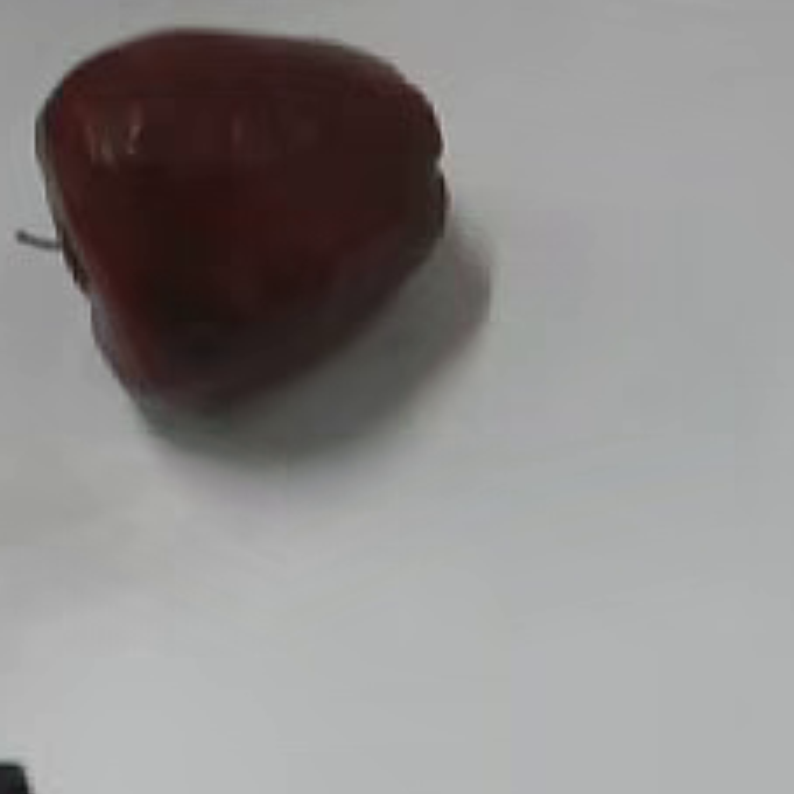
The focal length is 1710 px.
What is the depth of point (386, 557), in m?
0.357
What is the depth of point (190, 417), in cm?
37.0
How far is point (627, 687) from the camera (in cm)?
34.6
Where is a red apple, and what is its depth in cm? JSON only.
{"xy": [239, 197], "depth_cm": 32.1}
